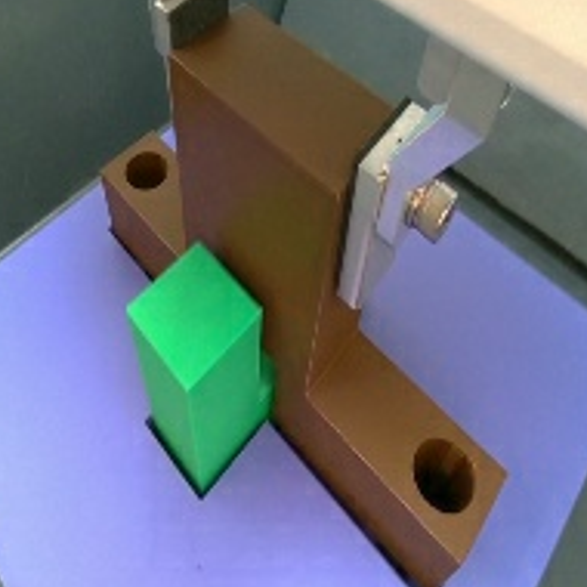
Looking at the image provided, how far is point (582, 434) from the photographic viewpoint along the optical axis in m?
0.20

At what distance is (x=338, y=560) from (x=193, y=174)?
0.359ft

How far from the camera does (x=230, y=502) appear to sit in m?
0.17

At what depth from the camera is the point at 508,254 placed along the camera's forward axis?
24.1 cm

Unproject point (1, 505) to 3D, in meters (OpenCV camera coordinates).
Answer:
(-0.105, 0.058, 0.164)

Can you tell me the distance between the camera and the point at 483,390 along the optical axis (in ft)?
0.67

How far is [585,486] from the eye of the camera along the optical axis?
0.817ft

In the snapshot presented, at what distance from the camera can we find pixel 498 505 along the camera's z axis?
18.3 cm

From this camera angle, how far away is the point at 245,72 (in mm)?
129

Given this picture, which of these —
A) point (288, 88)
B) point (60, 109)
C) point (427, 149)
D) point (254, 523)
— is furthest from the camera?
point (60, 109)

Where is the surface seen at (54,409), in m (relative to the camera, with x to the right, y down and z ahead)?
(-0.095, 0.035, 0.183)

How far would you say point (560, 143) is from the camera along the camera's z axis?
1.019ft

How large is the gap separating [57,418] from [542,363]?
0.20 m

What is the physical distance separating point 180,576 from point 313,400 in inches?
2.50

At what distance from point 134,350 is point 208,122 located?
0.10 m

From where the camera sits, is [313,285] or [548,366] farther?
[548,366]

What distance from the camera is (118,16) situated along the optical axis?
0.984 feet

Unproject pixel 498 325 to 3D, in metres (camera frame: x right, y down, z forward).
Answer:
(0.090, 0.011, 0.221)

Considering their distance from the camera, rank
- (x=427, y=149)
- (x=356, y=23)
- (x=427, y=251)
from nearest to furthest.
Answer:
(x=427, y=149), (x=427, y=251), (x=356, y=23)

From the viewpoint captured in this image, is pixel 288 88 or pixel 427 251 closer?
pixel 288 88

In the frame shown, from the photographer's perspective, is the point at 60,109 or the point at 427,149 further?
the point at 60,109

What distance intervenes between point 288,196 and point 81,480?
0.12 m
